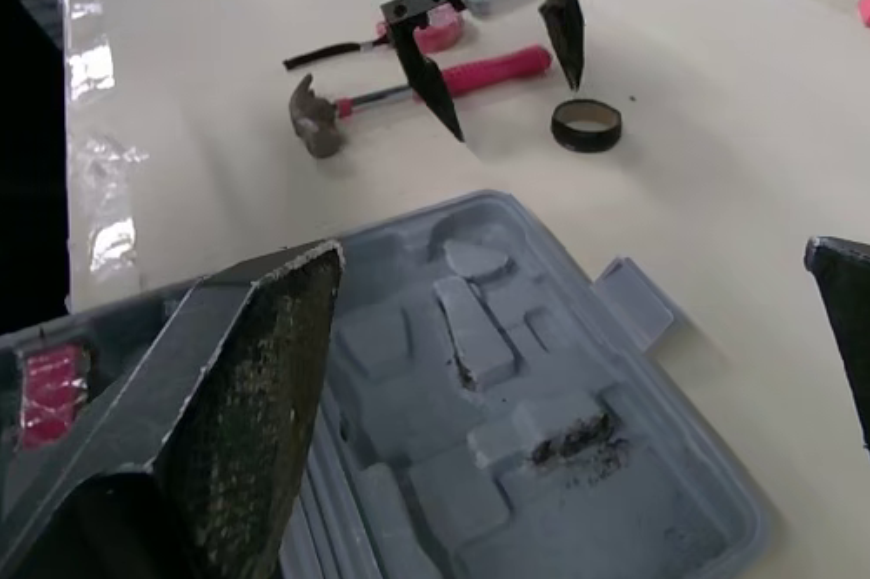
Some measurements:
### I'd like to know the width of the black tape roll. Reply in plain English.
I'd put it at 3.9 cm.

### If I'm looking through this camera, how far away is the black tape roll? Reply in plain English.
40.0 cm, roughly.

